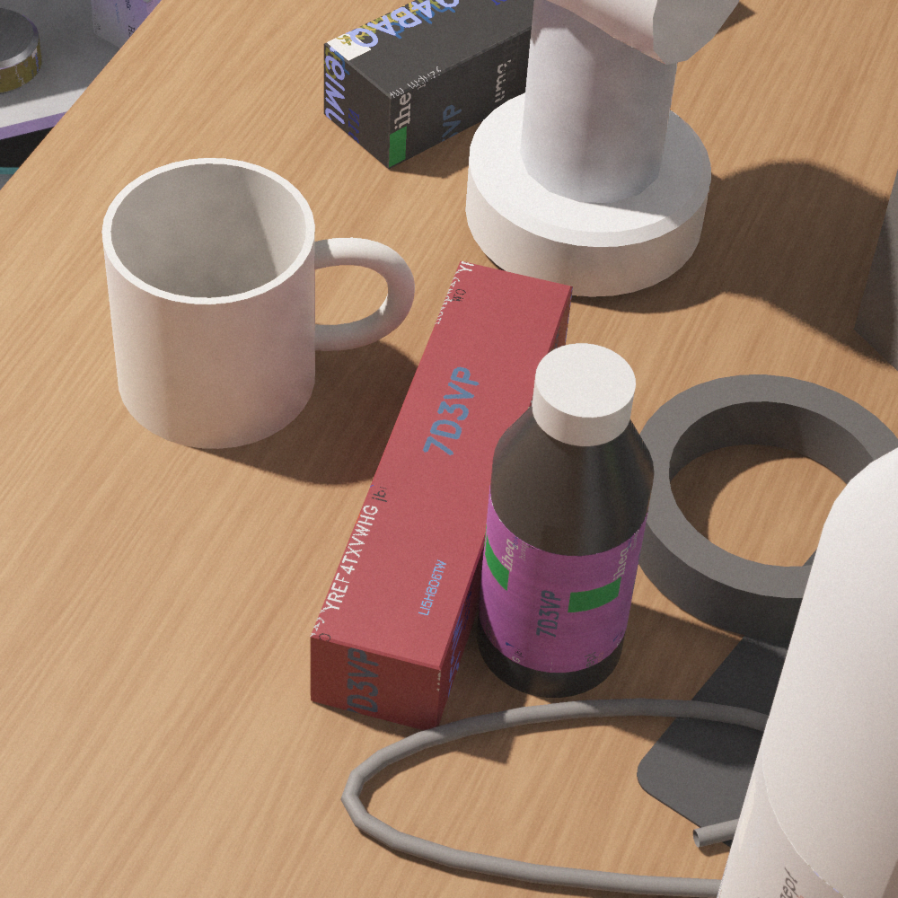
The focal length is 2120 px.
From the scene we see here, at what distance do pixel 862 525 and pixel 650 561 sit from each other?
0.29 m

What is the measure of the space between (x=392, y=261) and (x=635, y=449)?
154 millimetres

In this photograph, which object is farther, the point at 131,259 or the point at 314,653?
the point at 131,259

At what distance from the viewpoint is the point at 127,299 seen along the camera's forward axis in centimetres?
73.8

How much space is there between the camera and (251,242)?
79.8cm

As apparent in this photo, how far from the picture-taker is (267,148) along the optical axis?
0.89 m

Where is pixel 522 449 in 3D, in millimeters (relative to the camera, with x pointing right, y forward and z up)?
(22, 649, 0)

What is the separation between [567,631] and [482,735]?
0.05 meters

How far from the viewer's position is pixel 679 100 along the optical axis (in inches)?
36.37

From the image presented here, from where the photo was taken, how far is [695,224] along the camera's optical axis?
84.0cm

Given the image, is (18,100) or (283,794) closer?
(283,794)

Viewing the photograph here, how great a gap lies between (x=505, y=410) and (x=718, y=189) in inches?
7.55

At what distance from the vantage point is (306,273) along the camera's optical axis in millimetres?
748

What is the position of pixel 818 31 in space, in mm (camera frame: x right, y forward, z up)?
(167, 959, 188)

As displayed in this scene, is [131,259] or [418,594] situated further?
[131,259]

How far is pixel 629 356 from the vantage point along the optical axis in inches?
32.36

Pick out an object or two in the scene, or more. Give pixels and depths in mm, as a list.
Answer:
- mug [236, 340]: 741 mm

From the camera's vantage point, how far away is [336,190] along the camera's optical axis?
2.874 ft
